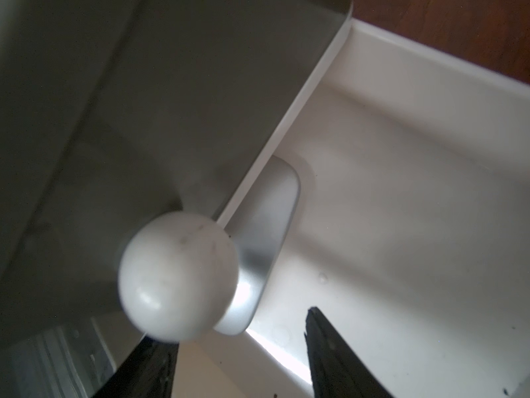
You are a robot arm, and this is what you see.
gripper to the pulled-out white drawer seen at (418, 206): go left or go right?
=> Right
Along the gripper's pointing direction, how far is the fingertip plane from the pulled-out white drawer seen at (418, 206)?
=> Approx. 9.1 cm
